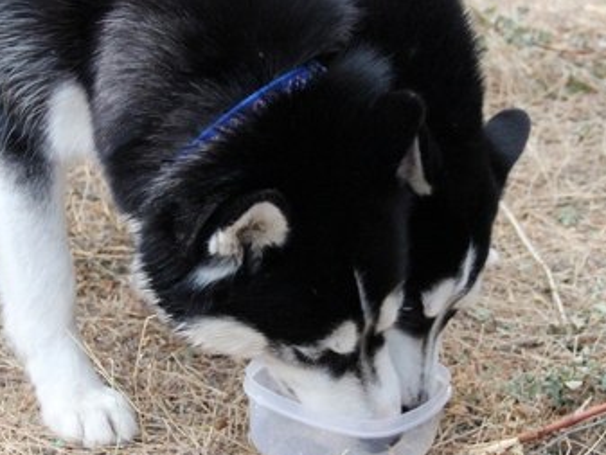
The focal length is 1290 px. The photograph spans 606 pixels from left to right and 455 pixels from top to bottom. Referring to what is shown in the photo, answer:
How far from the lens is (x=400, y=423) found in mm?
3311

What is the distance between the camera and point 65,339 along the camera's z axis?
12.4 ft

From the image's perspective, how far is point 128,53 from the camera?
3.19 meters

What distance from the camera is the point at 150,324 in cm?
414

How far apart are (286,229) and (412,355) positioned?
0.71m

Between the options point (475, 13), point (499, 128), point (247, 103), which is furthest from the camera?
point (475, 13)

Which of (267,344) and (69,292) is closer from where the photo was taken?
(267,344)

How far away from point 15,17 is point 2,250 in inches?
27.6

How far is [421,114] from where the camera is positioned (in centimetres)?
287

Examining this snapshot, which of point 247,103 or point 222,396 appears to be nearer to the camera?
point 247,103

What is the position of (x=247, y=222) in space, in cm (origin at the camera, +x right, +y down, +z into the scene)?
(-12, -1, 282)

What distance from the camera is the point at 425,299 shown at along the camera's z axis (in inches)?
130

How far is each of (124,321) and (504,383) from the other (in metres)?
1.24

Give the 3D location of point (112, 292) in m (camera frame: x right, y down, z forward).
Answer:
(-0.64, 0.22, 4.33)

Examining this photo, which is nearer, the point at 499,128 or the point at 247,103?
the point at 247,103

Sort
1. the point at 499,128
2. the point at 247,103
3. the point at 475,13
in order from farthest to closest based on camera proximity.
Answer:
the point at 475,13, the point at 499,128, the point at 247,103

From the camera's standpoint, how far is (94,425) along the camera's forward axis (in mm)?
3628

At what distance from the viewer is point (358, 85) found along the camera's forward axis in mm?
2990

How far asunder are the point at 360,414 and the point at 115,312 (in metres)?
1.22

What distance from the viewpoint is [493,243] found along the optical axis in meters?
4.63

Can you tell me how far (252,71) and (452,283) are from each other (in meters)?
0.78

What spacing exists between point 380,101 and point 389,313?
558 mm

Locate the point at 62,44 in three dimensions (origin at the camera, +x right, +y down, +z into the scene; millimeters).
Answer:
(-635, -483, 3403)
